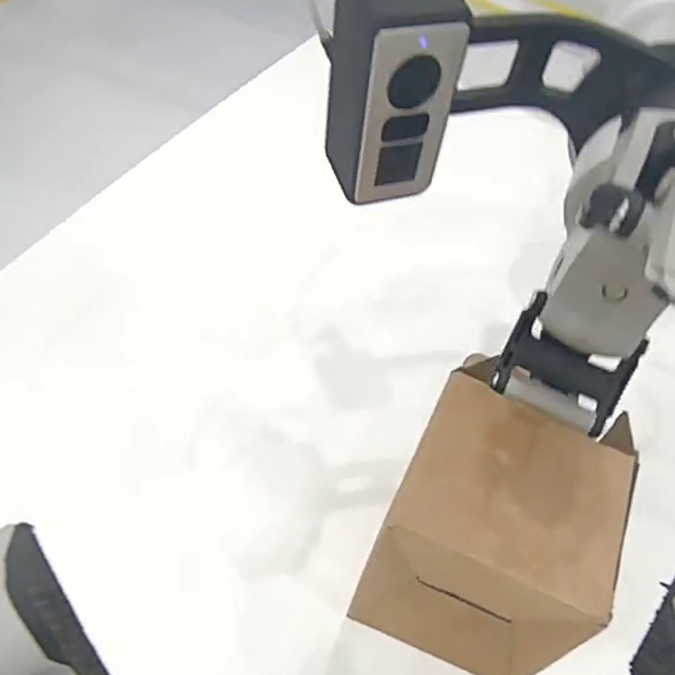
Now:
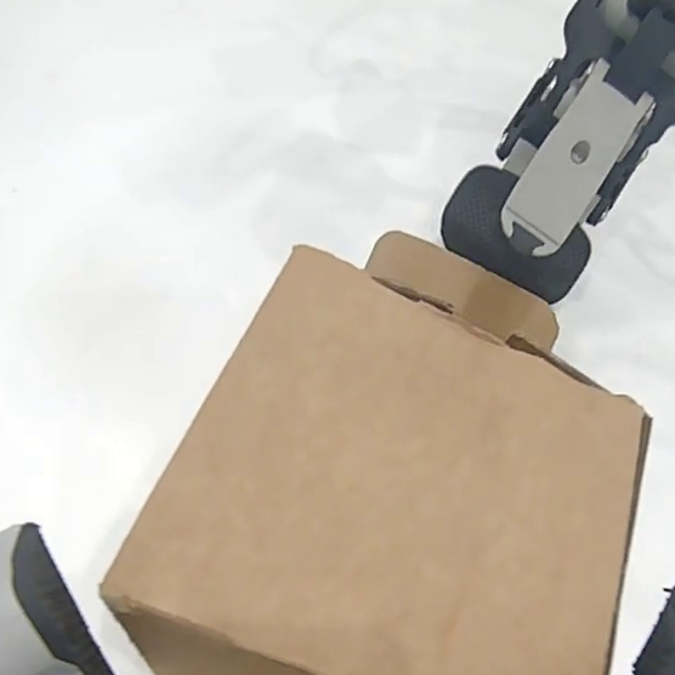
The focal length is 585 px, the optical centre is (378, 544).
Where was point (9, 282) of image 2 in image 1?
[217, 414]
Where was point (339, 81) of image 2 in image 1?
[417, 265]
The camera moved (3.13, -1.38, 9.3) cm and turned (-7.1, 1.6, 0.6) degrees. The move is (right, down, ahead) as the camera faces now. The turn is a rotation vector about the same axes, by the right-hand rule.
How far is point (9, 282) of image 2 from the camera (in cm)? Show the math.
Match in image 1: (217, 414)
Lens distortion: too large to triangulate
Depth ≈ 18.5 cm
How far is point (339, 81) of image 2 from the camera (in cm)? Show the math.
Match in image 1: (417, 265)
Lens distortion: too large to triangulate
Depth ≈ 26.7 cm
